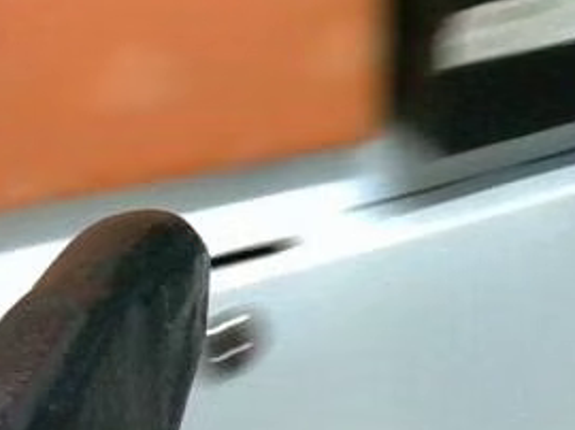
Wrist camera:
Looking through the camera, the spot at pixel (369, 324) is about 31 cm away.
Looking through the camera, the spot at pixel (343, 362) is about 31 cm away.
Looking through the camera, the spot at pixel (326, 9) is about 25 cm away.
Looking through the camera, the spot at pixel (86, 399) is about 7 cm away.
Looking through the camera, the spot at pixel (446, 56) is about 26 cm away.
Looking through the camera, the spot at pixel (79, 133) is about 25 cm away.
